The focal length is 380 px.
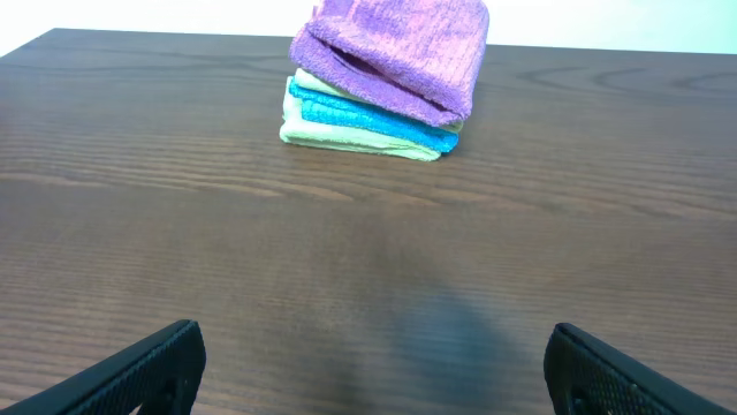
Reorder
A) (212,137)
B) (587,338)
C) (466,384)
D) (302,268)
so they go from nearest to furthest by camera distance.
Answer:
(587,338) < (466,384) < (302,268) < (212,137)

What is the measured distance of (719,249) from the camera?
0.946ft

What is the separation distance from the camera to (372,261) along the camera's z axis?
0.278 metres

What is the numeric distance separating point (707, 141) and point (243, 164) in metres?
0.479

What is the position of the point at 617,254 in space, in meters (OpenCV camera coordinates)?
(0.189, 0.035, 0.285)

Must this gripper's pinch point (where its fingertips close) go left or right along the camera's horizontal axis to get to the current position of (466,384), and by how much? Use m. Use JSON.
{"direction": "right", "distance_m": 0.057}

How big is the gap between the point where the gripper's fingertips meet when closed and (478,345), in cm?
16.3

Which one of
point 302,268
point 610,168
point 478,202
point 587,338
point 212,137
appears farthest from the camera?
point 212,137

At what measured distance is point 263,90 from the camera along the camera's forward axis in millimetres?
455

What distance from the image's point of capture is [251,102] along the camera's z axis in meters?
0.435

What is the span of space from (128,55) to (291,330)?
1.648ft

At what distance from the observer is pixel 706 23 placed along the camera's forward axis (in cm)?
54.7

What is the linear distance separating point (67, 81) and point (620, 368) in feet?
2.037

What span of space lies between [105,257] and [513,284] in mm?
301

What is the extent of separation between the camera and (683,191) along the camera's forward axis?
0.335m

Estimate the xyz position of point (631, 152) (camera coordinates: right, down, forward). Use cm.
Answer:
(26.4, -5.6, 37.6)

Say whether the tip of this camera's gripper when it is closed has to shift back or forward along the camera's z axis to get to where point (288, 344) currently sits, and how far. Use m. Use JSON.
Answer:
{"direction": "forward", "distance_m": 0.138}

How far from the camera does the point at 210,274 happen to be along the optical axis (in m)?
0.269

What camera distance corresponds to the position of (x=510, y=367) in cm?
22.4

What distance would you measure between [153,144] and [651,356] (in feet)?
1.476

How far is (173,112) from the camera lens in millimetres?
420

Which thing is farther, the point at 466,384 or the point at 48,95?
the point at 48,95

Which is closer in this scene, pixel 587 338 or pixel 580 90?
pixel 587 338

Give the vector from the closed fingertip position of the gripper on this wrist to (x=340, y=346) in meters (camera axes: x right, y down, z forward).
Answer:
(-0.018, 0.052, 0.137)

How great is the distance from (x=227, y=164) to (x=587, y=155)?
13.96 inches

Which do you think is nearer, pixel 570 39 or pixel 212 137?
pixel 212 137

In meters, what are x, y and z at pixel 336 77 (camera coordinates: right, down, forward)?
(-0.028, -0.106, 0.305)
